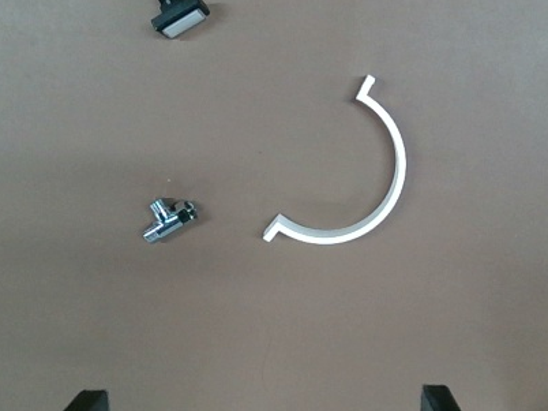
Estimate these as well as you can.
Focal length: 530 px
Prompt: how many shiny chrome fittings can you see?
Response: There is one shiny chrome fitting.

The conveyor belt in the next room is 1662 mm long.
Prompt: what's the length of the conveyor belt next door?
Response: 1662 mm

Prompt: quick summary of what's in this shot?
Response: A white curved strip with bent ends and a small T-shaped metal fitting lie on a grey-brown surface, with a dark and light object at the top edge and dark gripper tips at the bottom.

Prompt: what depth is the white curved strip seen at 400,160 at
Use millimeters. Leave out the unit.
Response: 512

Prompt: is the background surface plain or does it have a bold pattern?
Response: It's plain, with no bold pattern.

